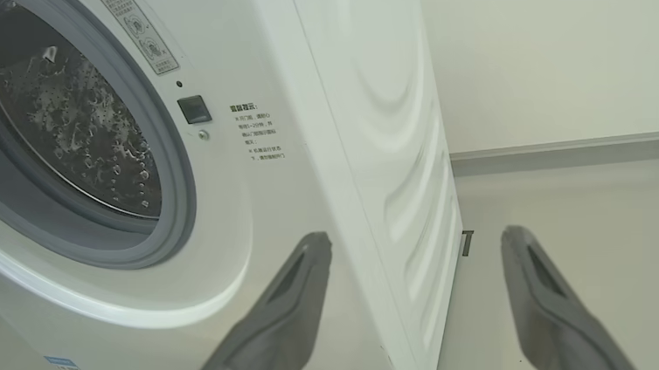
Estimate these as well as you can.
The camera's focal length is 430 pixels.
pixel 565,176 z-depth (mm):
884
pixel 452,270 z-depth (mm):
690
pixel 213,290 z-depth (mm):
497
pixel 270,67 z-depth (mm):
298
